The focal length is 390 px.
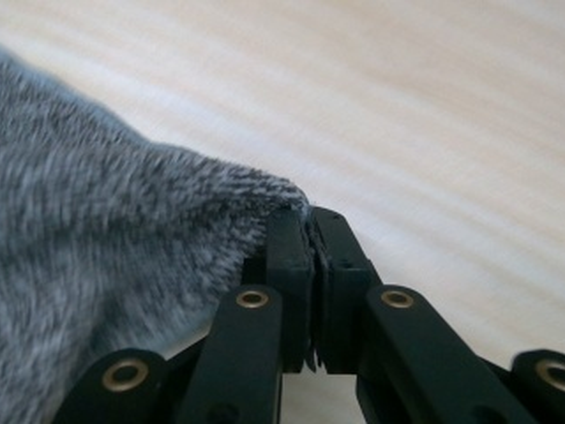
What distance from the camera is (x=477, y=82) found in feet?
0.51

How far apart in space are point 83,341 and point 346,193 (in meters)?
0.09

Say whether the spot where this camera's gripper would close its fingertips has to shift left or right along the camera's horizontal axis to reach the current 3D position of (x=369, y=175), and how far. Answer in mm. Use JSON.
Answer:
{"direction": "right", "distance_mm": 25}

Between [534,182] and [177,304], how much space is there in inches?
5.22

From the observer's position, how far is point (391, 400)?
6.6 centimetres

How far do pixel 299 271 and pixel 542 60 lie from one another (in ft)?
0.53

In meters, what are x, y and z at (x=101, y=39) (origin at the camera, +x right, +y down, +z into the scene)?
(-0.067, -0.064, 0.139)

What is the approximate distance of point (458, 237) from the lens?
0.13 m

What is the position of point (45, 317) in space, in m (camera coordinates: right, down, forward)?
(-0.055, 0.024, 0.086)

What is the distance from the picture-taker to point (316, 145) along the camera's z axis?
13.6cm

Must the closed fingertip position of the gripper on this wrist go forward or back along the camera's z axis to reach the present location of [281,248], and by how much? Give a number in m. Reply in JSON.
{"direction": "back", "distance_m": 0.031}

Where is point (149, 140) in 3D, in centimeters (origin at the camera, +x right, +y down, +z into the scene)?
(-4.4, -2.4, 12.6)

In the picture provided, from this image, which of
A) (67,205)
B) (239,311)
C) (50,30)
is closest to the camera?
(239,311)

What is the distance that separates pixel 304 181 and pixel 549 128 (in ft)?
0.34

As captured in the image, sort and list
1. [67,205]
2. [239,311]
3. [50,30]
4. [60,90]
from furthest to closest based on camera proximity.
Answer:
[50,30] > [60,90] > [67,205] > [239,311]

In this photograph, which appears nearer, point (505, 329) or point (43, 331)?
point (43, 331)

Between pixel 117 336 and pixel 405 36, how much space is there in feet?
0.50

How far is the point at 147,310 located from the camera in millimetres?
92

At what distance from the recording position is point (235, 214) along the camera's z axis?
0.322 ft

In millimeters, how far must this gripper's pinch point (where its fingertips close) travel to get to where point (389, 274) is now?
34

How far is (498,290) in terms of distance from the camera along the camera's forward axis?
12.7cm

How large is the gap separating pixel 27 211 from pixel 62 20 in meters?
0.09

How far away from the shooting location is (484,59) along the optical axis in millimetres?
162

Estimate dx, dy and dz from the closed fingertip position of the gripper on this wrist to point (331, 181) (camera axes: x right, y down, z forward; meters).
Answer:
(0.012, -0.017, 0.019)

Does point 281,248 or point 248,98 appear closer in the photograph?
point 281,248

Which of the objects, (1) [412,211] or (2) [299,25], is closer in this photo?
(1) [412,211]

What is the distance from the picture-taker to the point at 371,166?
0.447 ft
